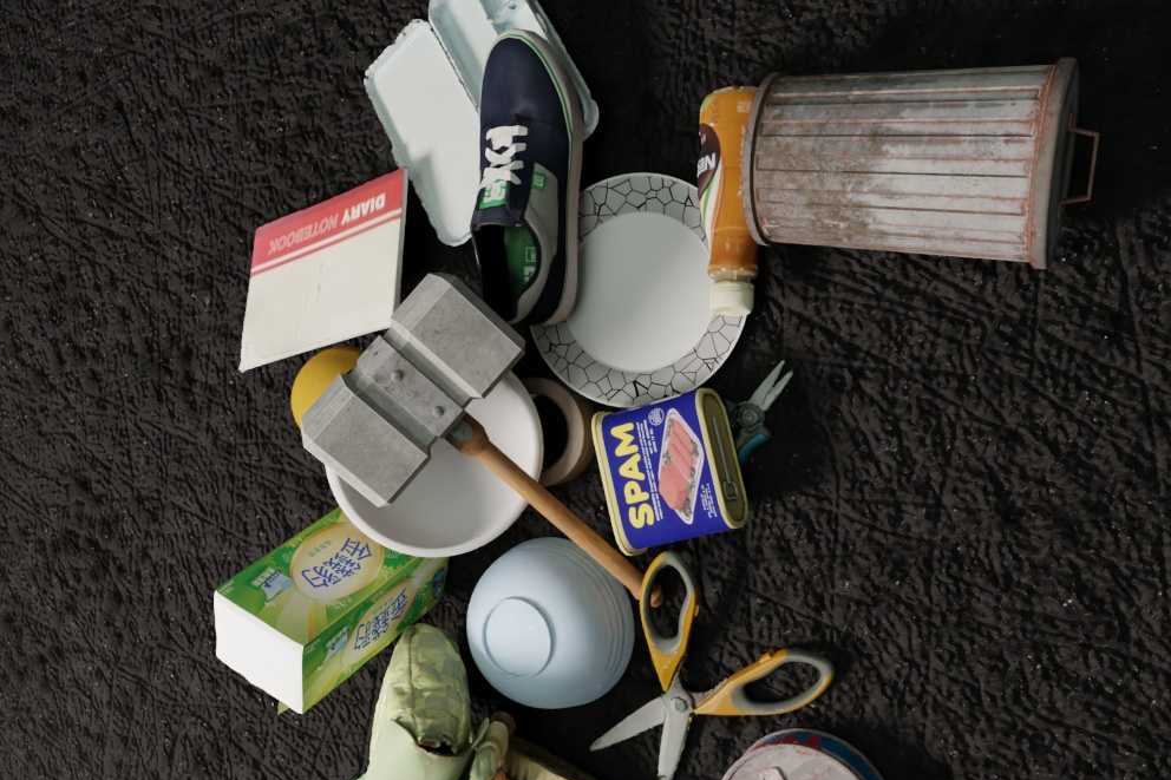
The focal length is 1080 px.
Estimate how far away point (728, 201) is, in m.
0.787
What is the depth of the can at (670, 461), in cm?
84.1
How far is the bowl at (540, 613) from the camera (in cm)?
91.3
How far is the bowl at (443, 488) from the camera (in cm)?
90.0
